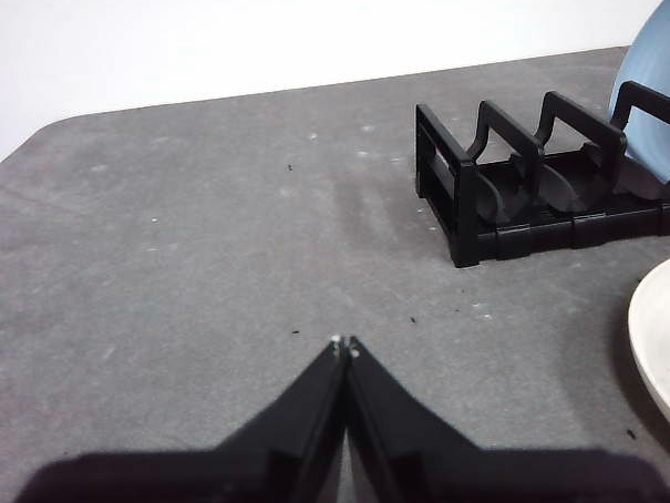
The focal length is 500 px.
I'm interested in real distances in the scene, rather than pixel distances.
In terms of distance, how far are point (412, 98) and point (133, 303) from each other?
0.453 m

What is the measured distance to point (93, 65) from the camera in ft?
2.313

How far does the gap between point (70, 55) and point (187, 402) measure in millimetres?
615

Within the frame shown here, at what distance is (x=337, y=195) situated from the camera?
453mm

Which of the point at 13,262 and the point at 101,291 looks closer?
the point at 101,291

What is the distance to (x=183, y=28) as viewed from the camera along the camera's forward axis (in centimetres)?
69.0

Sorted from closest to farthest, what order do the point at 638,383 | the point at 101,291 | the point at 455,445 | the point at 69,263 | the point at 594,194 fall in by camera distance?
the point at 455,445 < the point at 638,383 < the point at 594,194 < the point at 101,291 < the point at 69,263

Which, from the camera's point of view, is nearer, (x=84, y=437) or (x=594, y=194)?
(x=84, y=437)

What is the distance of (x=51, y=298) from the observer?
1.200ft

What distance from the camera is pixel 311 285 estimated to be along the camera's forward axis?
347 mm

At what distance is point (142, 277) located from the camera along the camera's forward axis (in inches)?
14.77

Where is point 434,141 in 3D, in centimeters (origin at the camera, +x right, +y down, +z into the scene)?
(7.2, -7.9, 36.1)

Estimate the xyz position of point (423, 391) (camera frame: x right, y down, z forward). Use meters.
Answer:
(0.046, 0.073, 0.262)

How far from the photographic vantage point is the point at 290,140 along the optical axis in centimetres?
57.7

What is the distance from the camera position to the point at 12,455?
10.13 inches

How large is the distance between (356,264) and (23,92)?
0.615 meters

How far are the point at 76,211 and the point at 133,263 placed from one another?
0.128 meters

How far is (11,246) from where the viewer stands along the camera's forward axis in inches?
17.12

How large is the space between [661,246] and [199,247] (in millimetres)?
336

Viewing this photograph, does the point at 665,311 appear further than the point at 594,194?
No

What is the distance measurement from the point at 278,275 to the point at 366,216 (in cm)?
9.8

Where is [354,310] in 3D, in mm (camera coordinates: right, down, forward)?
(13, 38, 320)

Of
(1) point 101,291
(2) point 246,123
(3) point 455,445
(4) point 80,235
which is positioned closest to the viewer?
(3) point 455,445
